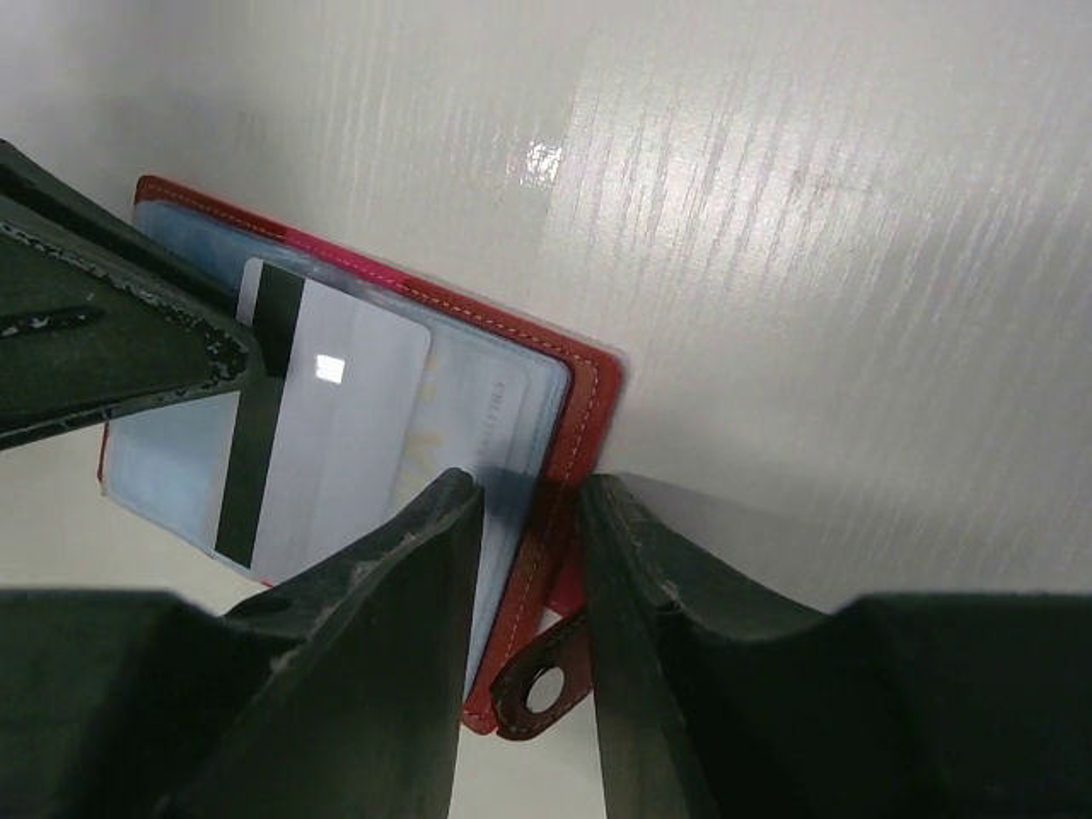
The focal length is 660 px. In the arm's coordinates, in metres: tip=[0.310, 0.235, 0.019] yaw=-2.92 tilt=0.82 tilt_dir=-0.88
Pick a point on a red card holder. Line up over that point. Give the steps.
Red card holder: at (589, 405)
Spot straight below the gripper: (550, 492)
Offset right in the image ≈ 0.008 m
Offset up in the image ≈ 0.020 m
Image right, in the arm's axes = (cos(yaw), sin(yaw)) = (cos(-2.92), sin(-2.92)) = (-0.976, -0.220)
Image up, in the arm's axes = (-sin(yaw), cos(yaw)) = (0.220, -0.976)
Move = offset right × image right + offset up × image up = 0.008 × (-0.976, -0.220) + 0.020 × (0.220, -0.976) = (-0.003, -0.021) m
New position = tip + move = (0.310, 0.235) + (-0.003, -0.021) = (0.307, 0.214) m
Distance to move = √((-0.003)² + (-0.021)²) = 0.021 m
Lined up before moving (within 0.02 m)? 0.021 ≥ 0.02, so no
